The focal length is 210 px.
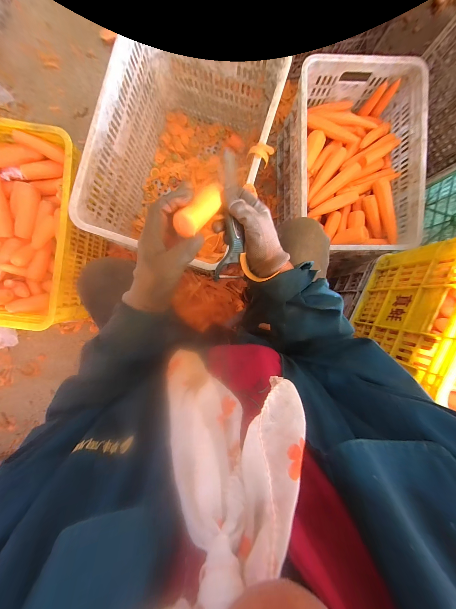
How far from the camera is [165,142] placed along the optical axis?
85.1 cm

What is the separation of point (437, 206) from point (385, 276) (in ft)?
1.516

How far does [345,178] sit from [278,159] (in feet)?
1.076

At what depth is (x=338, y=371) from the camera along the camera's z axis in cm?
25.8

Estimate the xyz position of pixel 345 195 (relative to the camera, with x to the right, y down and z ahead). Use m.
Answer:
(0.392, -0.364, 0.707)

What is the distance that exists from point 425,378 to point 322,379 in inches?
10.51

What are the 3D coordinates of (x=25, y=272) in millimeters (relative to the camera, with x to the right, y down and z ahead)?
(-619, -97, 647)

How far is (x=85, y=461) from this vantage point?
0.175m

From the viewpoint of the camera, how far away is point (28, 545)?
127 mm

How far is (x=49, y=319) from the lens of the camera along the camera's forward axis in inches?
22.84

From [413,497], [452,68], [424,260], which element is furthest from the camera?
[452,68]

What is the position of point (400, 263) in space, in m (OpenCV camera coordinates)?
(0.451, -0.107, 0.552)

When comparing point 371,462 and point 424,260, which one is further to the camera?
point 424,260

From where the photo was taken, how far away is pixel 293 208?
717 millimetres

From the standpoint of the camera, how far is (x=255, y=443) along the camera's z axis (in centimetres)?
12.6

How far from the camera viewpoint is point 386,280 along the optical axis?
57.5cm

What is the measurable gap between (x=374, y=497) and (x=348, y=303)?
2.154 ft

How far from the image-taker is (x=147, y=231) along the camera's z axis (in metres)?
0.252

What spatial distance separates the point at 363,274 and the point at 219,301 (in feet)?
1.566

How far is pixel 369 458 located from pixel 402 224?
82.7cm

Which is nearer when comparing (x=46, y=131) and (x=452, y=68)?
(x=46, y=131)

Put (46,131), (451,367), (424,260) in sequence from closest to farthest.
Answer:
(451,367), (424,260), (46,131)

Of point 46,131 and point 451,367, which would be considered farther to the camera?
point 46,131
